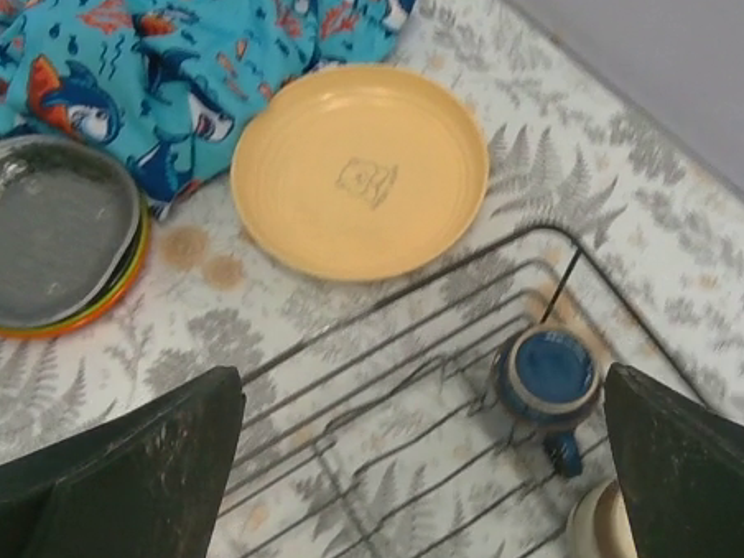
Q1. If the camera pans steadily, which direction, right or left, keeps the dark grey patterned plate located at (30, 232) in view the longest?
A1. Left.

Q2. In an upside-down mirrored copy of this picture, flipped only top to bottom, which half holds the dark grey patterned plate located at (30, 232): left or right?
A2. Left.

